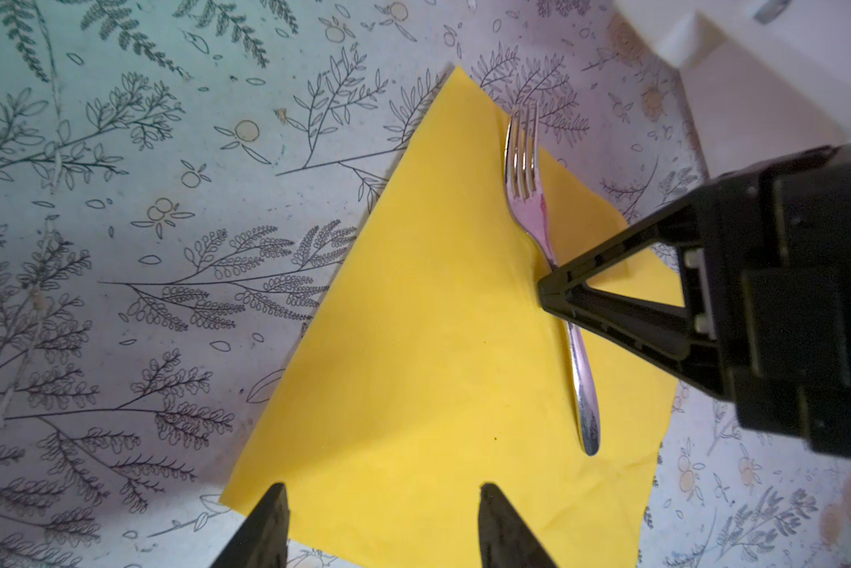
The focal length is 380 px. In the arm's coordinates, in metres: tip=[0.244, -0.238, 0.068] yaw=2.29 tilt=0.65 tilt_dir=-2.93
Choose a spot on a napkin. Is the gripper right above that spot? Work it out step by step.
Napkin: at (421, 403)
Going straight down, the gripper lands at: (330, 440)
Gap right in the image ≈ 0.040 m
Gap up in the image ≈ 0.010 m
Image right, in the arm's axes = (cos(yaw), sin(yaw)) = (cos(2.29), sin(2.29)) = (-0.659, 0.752)
Image up, in the arm's axes = (-sin(yaw), cos(yaw)) = (-0.752, -0.659)
Move = gap right · image right + gap up · image up = 0.040 · (-0.659, 0.752) + 0.010 · (-0.752, -0.659) = (-0.034, 0.023) m
Goal = tip + move = (0.244, -0.238) + (-0.034, 0.023) = (0.210, -0.215) m
Length of the move = √((-0.034)² + 0.023²) = 0.041 m
Lined up (within 0.02 m)? 0.041 ≥ 0.02, so no
